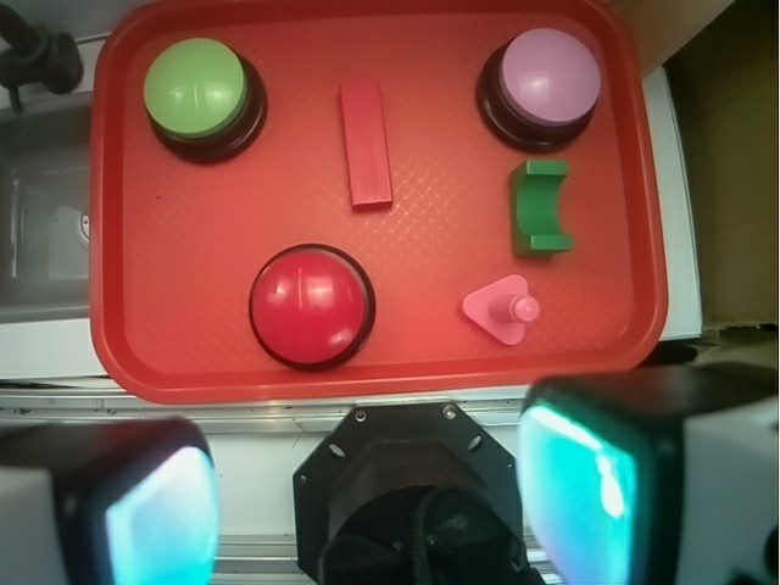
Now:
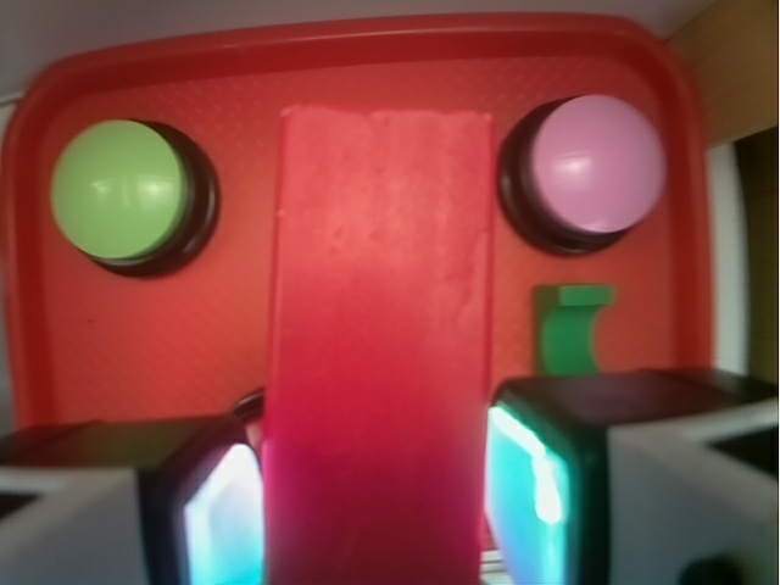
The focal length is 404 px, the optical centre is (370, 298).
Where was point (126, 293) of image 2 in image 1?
[189, 176]
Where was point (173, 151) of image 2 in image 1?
[239, 61]
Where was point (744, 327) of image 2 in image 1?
[689, 219]
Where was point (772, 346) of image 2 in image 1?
[714, 231]
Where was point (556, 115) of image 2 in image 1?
[516, 41]
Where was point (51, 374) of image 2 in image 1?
[121, 239]
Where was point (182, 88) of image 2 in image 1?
[240, 30]
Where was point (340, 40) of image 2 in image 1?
out of view
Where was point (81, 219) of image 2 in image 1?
[166, 105]
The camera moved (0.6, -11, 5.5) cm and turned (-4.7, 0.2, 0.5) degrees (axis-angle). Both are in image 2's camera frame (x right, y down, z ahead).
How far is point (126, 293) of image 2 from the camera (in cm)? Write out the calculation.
Same point in image 1: (189, 176)
Lens distortion: small
Without the rotation = (189, 176) rotated by (4.7, -0.2, -0.5) degrees = (181, 140)
Shift in y = 140 - 293 = -153 px
Pixels from centre = 140 - 298 = -158 px
Depth = (focal length × move down - pixels from centre × move ahead) / shift = (404 × (-11) - (-158) × 5.5) / (-153) = (-4444 - (-869)) / (-153) = -3575 / (-153) = 23.4 cm
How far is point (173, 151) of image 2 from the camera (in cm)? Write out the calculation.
Same point in image 1: (239, 61)
Lens distortion: too large to triangulate
Depth ≈ 19.9 cm
